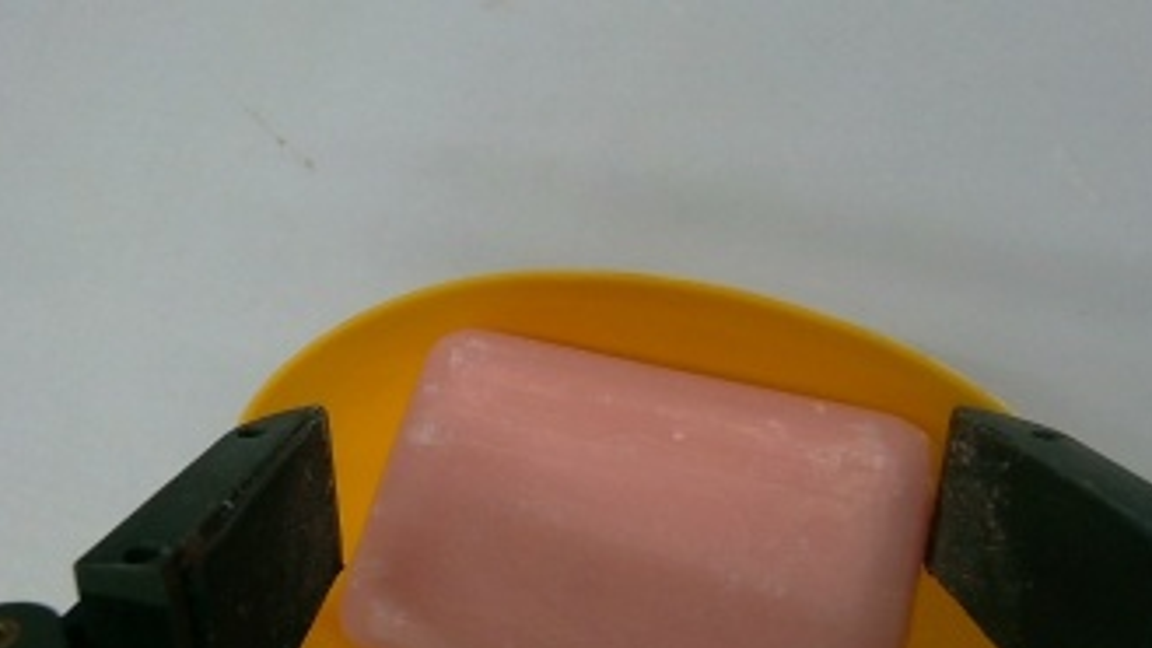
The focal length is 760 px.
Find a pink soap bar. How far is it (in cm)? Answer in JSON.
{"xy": [635, 569], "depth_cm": 10.1}
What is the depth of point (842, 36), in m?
0.185
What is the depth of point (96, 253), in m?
0.222
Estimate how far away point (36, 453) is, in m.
0.206
